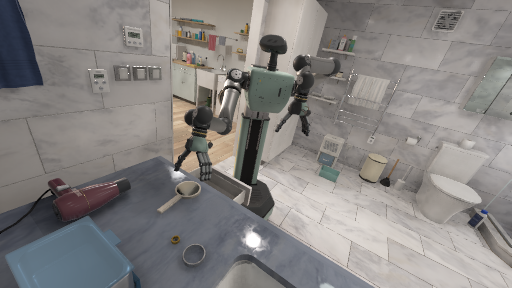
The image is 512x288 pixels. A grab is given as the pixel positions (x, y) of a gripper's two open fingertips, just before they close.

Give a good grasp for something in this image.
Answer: [[177, 258], [209, 254]]

